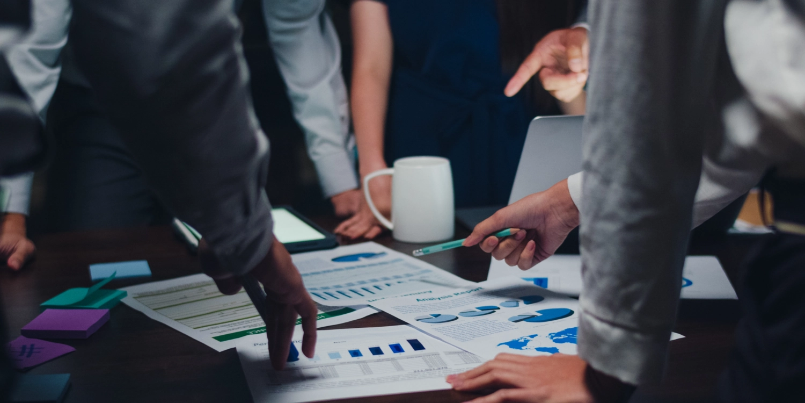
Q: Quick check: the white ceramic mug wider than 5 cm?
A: yes
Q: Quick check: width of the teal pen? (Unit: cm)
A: 0.9
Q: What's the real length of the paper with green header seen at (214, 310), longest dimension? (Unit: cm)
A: 26.5
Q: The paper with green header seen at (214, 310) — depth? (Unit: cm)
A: 86.4
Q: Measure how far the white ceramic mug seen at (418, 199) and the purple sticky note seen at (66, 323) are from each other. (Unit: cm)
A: 46.6
